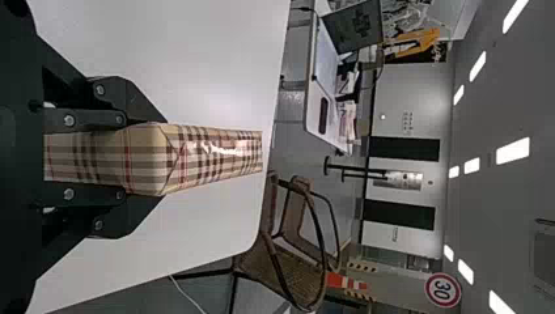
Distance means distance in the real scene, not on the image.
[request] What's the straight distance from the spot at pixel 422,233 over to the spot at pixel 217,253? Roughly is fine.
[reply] 9.7 m
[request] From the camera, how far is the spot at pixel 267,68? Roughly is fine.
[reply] 0.5 m
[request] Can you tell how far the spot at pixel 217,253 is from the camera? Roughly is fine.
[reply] 0.4 m
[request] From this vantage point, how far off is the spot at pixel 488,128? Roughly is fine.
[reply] 5.5 m
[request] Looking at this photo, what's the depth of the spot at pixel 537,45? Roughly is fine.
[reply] 3.9 m
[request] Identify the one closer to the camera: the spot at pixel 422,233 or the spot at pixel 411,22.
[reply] The spot at pixel 411,22
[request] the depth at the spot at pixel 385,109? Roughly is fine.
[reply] 9.4 m
